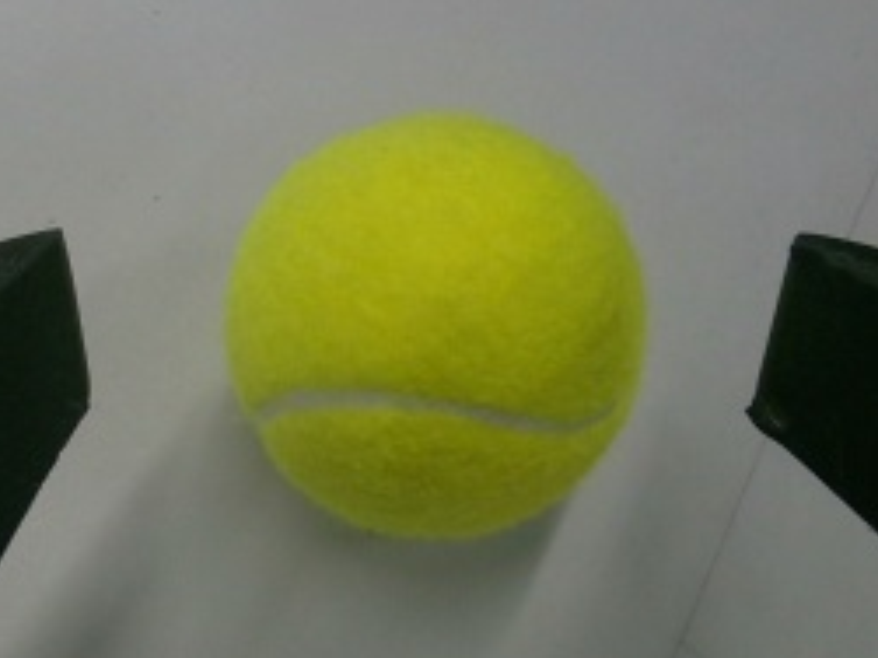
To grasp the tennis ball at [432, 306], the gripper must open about 5.8 cm.
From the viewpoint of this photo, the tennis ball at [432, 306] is 9.1 cm away.
